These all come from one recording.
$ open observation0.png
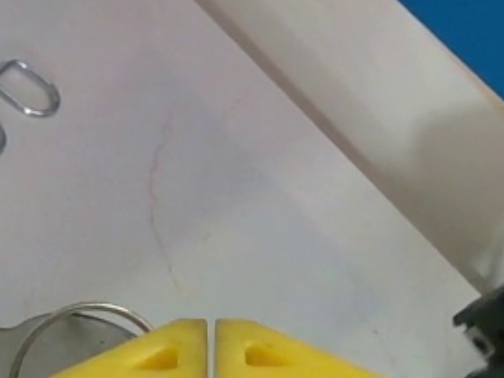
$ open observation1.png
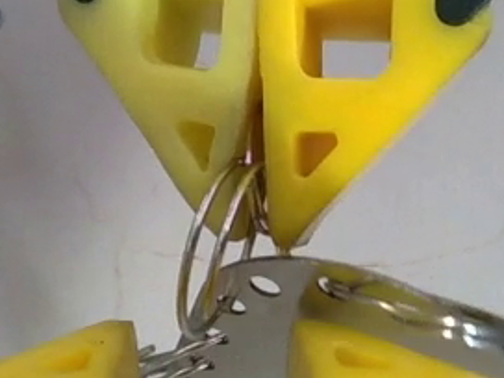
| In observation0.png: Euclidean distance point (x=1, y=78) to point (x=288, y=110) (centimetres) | 31.1 |
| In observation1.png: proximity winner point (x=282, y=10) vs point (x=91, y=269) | point (x=282, y=10) |
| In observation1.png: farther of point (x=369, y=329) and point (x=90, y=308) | point (x=90, y=308) |
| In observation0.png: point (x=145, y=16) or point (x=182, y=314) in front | point (x=182, y=314) |
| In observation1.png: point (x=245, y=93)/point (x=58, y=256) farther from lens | point (x=58, y=256) |
